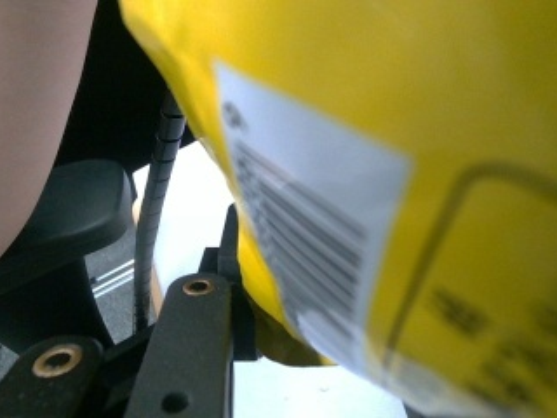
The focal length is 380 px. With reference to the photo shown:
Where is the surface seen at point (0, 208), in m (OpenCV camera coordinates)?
(-0.123, 0.000, 0.163)

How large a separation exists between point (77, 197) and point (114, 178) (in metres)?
0.027

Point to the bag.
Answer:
(422,175)

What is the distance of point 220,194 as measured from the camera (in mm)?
312

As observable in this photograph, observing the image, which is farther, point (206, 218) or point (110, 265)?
point (110, 265)

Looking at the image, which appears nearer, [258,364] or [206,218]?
[258,364]

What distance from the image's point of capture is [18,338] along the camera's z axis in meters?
0.274

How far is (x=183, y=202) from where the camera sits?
12.52 inches

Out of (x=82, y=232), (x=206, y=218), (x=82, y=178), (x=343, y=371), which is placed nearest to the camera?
(x=343, y=371)

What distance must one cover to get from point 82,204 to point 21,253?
0.141ft

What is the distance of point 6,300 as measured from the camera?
9.70 inches

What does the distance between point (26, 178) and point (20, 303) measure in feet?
0.447

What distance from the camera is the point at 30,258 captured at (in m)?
0.214

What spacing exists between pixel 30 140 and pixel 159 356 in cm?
13.6

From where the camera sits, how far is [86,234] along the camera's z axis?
220 millimetres

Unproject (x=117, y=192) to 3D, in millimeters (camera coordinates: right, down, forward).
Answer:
(-106, -11, 244)

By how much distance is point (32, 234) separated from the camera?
0.710 ft

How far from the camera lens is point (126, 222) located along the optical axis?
0.794 feet
